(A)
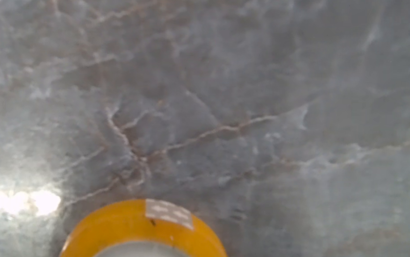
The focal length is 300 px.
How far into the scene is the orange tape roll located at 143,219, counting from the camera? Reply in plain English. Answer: Close to 7.7 centimeters.
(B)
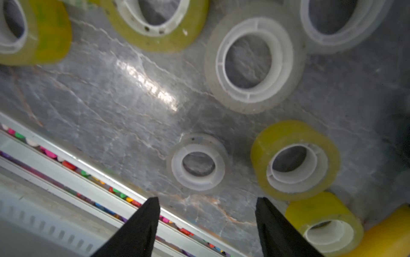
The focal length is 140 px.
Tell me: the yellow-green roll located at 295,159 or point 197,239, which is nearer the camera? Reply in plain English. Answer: The yellow-green roll located at 295,159 is the nearer one.
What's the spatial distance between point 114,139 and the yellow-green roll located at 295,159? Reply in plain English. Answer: It's about 13.7 centimeters.
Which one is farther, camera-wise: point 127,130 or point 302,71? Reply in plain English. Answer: Point 127,130 is further.
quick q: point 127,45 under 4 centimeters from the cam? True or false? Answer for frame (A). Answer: False.
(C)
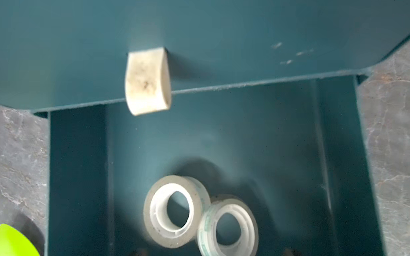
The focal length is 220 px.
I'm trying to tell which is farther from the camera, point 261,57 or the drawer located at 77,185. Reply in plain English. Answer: That's the drawer located at 77,185.
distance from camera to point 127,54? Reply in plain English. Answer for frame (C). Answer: The camera is 8.0 centimeters from point 127,54.
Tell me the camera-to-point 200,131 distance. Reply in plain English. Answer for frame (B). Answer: Roughly 10.3 centimeters from the viewpoint.
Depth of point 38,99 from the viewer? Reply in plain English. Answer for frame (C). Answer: 11.4 centimeters.
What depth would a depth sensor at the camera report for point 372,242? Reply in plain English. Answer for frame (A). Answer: That's 9.9 centimeters.
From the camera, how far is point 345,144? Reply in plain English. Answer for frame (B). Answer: 10.0 centimeters or so.
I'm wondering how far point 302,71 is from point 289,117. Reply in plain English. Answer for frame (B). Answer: approx 3.4 centimeters
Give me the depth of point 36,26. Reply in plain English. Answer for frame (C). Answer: I'd say 6.6 centimeters.
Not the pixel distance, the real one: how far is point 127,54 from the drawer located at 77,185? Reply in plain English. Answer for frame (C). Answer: The distance is about 12.1 centimeters.
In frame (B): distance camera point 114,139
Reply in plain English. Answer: 11.0 centimeters from the camera.
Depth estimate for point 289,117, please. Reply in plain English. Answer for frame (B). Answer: Roughly 9.6 centimeters.
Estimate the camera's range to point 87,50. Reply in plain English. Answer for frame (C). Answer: About 7.8 centimeters from the camera.
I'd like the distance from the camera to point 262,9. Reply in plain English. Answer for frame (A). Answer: It's roughly 7.5 centimeters from the lens.
